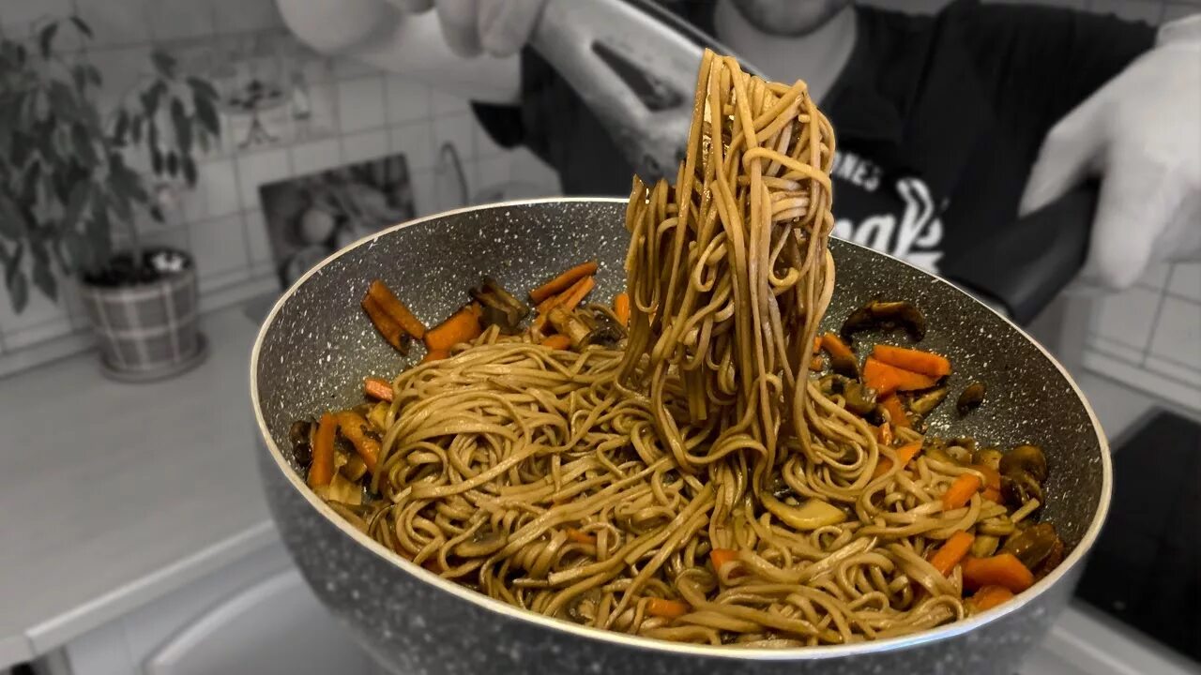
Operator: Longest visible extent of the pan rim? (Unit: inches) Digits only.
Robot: 10.6
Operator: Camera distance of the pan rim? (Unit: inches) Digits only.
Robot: 13.3
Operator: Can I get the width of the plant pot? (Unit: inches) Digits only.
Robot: 4.2
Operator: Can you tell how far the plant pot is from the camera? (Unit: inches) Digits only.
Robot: 42.0
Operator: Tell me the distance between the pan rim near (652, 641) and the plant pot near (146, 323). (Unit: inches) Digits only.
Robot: 34.3
